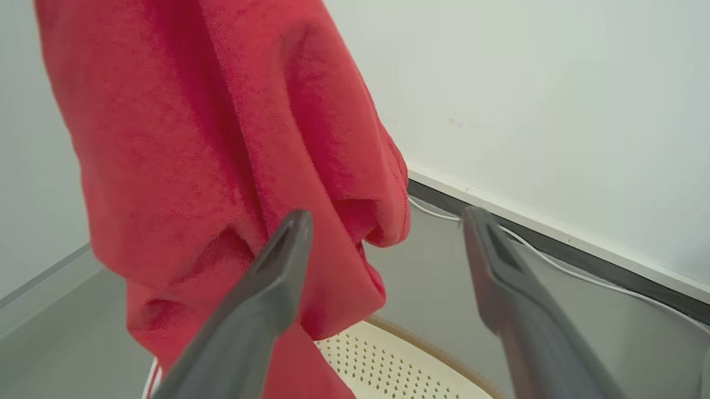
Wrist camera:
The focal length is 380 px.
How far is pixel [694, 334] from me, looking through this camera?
Depth: 0.533 m.
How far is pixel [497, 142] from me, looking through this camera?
Depth: 0.609 m.
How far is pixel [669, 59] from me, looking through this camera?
Depth: 0.401 m.
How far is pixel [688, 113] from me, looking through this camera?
Depth: 0.412 m.
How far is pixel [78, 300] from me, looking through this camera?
Depth: 0.550 m.
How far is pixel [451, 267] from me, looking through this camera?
Depth: 0.645 m.
